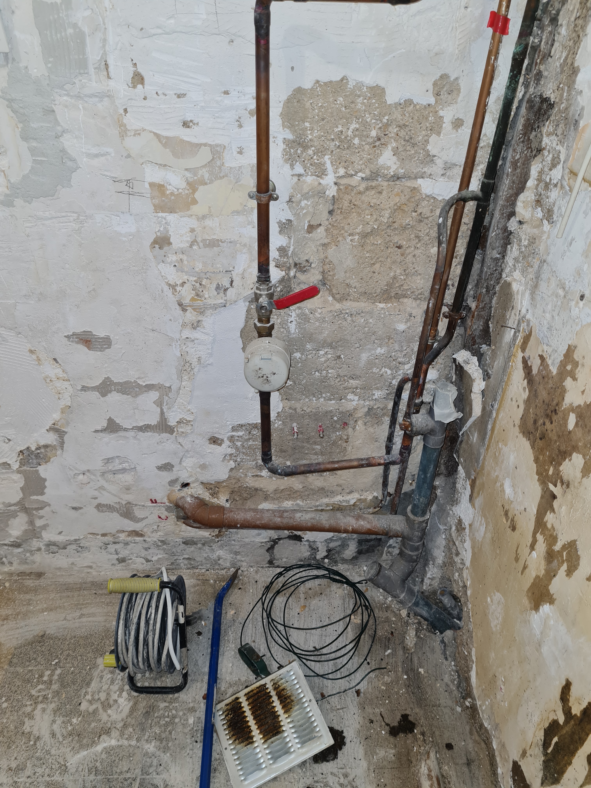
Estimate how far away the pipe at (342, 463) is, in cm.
140.9
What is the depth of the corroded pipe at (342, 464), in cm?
140.9
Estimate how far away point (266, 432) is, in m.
1.321
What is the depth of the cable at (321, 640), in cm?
154.1
